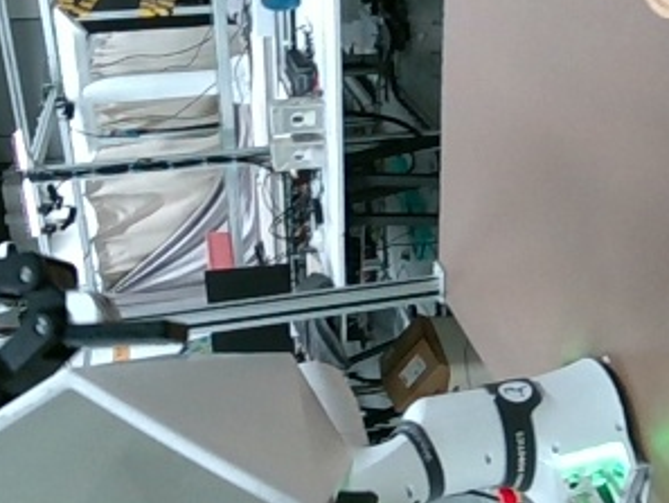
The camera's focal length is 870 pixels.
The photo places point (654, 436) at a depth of 97.0 cm.
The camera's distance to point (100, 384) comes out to 16.0 cm.
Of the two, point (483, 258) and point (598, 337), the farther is point (483, 258).
